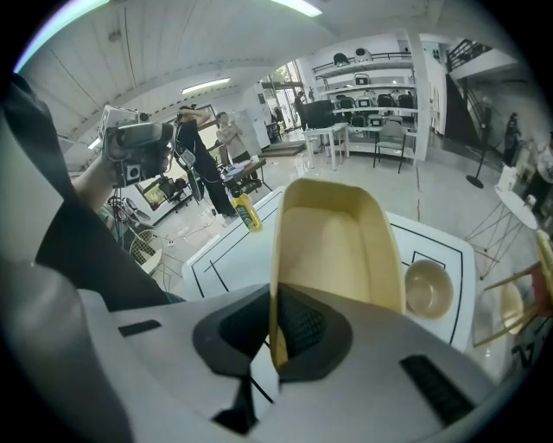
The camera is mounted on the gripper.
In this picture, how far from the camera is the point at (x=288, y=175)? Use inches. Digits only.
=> 107.6
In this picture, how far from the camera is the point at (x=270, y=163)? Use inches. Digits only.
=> 144.5
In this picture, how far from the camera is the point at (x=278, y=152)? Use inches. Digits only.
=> 158.2
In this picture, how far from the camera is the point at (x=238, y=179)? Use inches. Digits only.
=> 63.4
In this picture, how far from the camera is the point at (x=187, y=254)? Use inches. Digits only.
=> 72.6
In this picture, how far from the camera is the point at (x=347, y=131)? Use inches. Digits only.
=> 85.6
